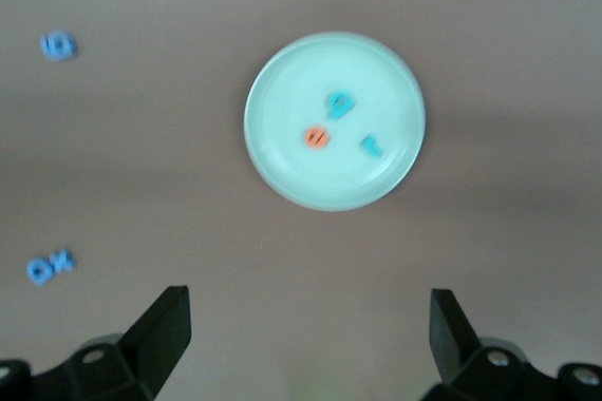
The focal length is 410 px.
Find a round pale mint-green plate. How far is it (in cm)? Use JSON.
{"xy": [341, 83], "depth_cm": 45.8}
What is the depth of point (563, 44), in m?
0.45
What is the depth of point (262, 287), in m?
0.55
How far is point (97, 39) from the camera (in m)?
0.46
